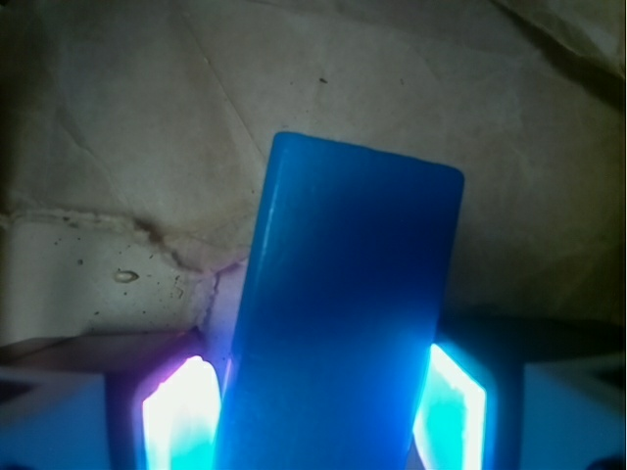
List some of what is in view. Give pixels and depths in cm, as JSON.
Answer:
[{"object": "blue block", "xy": [348, 314], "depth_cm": 5.3}]

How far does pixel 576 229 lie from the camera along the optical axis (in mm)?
60

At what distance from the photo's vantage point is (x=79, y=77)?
6.3cm

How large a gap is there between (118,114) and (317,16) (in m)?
0.047

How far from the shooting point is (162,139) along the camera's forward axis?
64mm

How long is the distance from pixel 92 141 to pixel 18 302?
40 millimetres

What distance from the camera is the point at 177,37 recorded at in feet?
0.218

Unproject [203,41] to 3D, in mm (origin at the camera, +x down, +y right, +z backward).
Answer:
(-43, -20, -68)

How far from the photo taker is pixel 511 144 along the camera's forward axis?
0.207 ft

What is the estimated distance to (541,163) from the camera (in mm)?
62

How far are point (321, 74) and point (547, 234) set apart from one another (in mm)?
56

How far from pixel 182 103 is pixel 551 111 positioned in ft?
0.250

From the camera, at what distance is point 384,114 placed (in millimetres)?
66

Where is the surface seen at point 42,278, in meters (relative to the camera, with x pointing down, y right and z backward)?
(0.009, -0.055, -0.067)

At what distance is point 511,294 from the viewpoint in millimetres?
61
